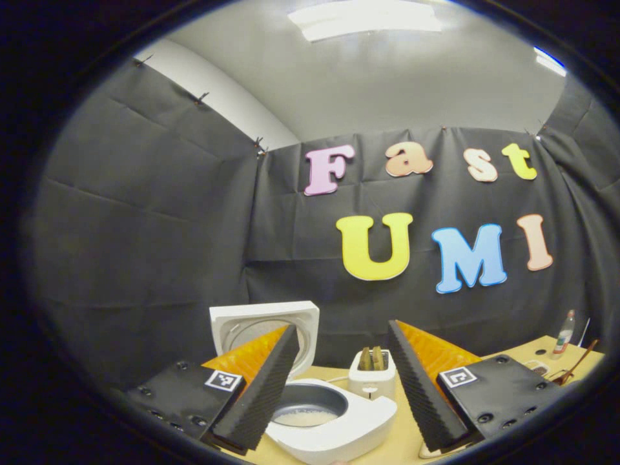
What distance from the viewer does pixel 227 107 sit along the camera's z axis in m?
1.77

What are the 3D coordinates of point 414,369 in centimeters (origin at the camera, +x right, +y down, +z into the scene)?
(5.3, 8.6, 7.8)

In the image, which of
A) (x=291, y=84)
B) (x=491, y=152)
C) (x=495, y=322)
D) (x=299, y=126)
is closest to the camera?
(x=495, y=322)

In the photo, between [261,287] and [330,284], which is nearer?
[330,284]

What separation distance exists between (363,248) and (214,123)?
1210mm

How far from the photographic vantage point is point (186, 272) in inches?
31.87

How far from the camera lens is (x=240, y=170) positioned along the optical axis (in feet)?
4.12

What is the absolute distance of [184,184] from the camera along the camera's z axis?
0.84 meters

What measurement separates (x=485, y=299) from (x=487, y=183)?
0.64 m

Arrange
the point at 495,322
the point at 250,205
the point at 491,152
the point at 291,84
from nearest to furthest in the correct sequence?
the point at 495,322
the point at 491,152
the point at 250,205
the point at 291,84

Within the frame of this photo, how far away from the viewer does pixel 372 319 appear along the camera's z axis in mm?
785

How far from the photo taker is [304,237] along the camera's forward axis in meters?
1.06

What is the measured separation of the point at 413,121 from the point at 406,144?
5.398ft

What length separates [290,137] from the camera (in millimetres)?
3007

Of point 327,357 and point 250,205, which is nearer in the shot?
point 327,357

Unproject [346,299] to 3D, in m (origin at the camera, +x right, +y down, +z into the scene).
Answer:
(0.157, 0.339, 0.866)

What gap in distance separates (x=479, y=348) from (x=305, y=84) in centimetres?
308.5

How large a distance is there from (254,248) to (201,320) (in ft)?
1.82

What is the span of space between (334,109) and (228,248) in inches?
94.02

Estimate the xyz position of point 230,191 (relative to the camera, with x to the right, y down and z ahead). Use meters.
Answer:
(-0.483, -0.275, 1.153)

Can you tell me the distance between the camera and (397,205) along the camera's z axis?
0.90 m

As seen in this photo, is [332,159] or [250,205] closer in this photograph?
[332,159]

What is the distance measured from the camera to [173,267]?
0.75m
